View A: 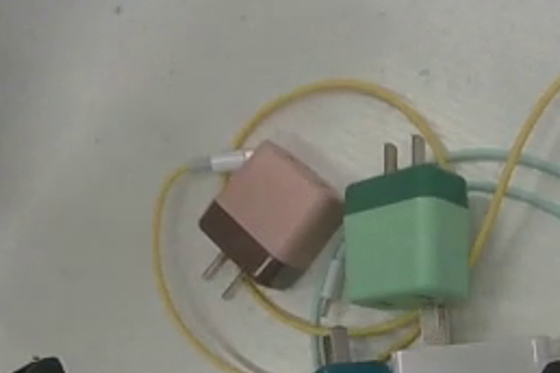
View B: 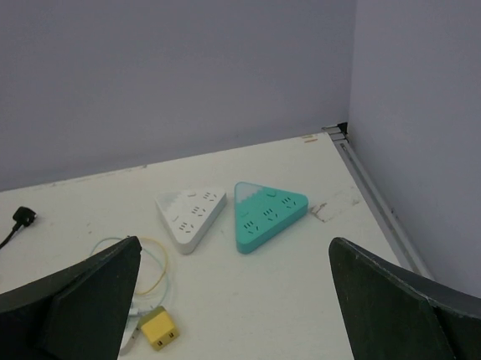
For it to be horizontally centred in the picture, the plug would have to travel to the right.
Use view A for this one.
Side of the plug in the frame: right.
